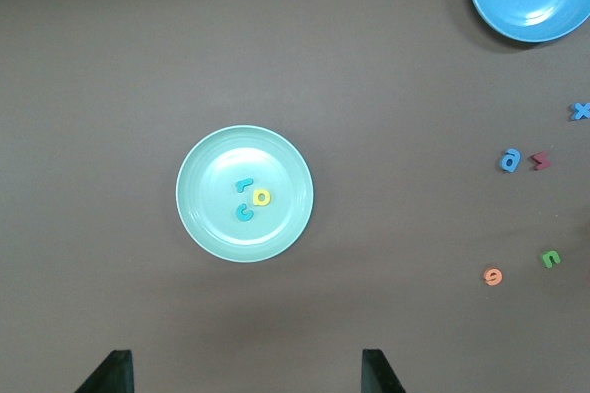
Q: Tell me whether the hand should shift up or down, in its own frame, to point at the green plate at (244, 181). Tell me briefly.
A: The gripper should go up.
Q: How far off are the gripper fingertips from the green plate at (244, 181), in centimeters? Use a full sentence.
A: The gap from the gripper tips to the green plate at (244, 181) is around 42.1 centimeters.
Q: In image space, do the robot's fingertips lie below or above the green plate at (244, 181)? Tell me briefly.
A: The robot's fingertips appear below the green plate at (244, 181) in the image.
